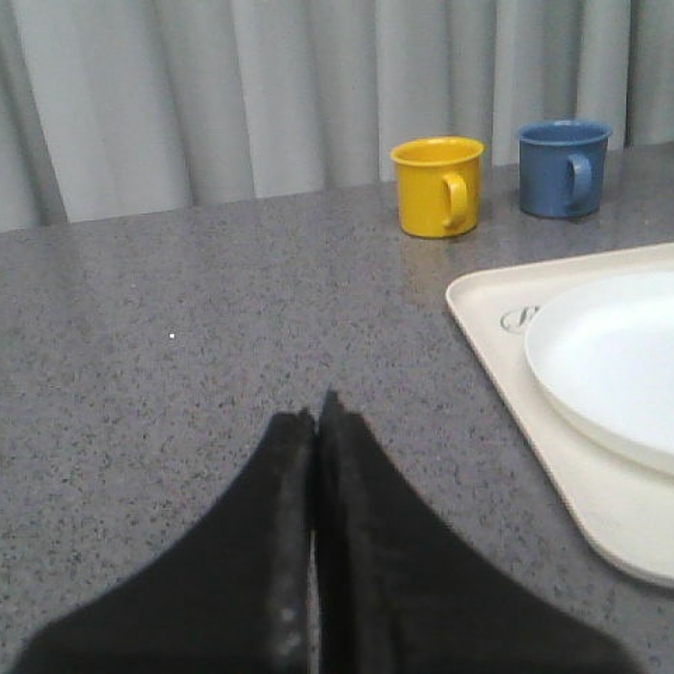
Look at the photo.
Edge to edge, how wide is the blue mug? If it isn't there, say 'can't see it'. -> 2.6 in
narrower than 2 in, the yellow mug? Answer yes or no. If it isn't there, say 'can't see it'. -> no
Where in the image do you see a round white plate, and how far from the camera (in inches)? If it isn't there, say 'can't see it'. -> column 656, row 358, 15.0 in
At which pixel can you see the cream tray, and how far away, in inches? If it isn't there, say 'can't see it'. -> column 572, row 492, 11.3 in
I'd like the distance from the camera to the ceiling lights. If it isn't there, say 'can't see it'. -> can't see it
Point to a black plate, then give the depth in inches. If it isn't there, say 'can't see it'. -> can't see it
